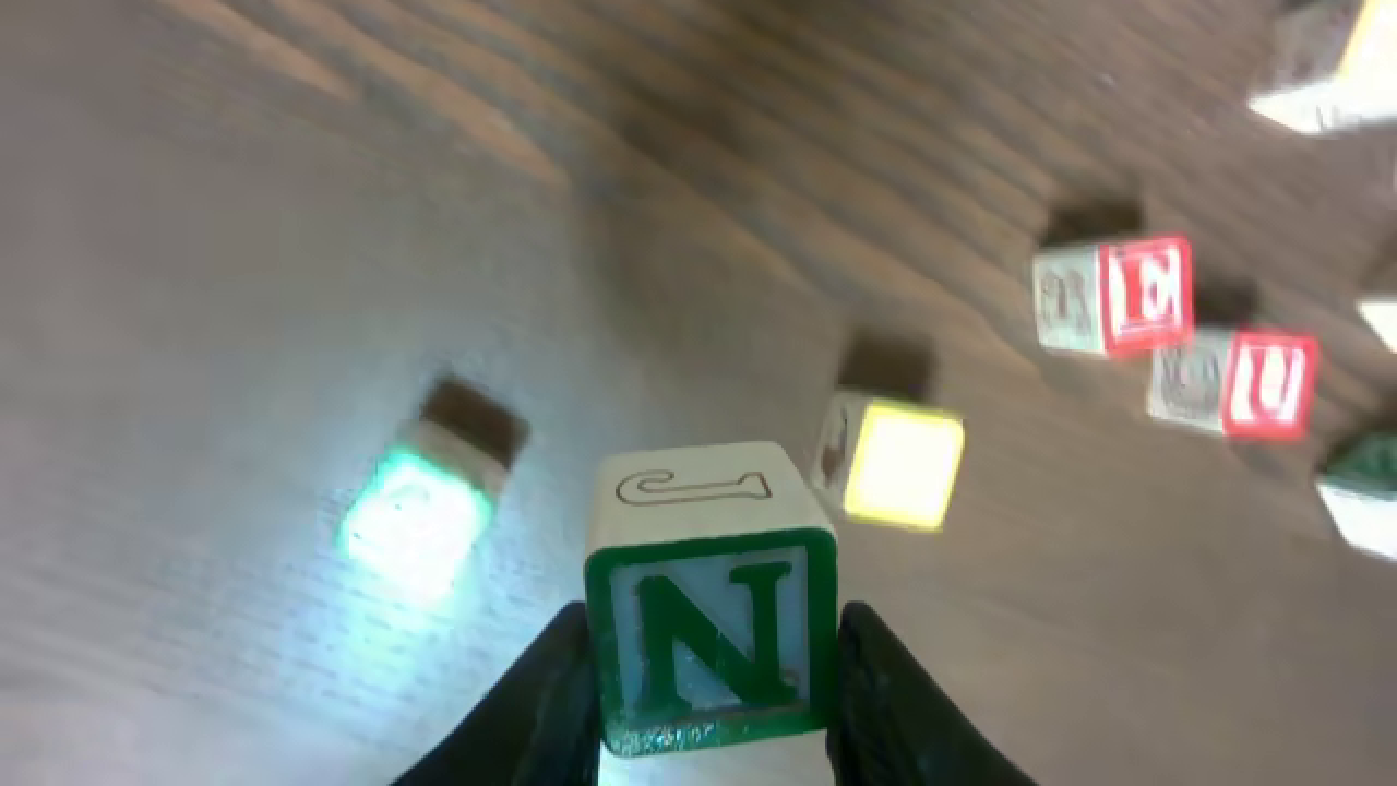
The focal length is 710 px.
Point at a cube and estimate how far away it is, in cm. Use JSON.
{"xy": [1114, 287], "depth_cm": 19.9}
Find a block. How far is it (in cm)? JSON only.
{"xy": [710, 570], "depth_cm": 8.1}
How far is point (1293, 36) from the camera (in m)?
0.219
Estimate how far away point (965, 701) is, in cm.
24.8
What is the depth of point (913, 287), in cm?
22.1
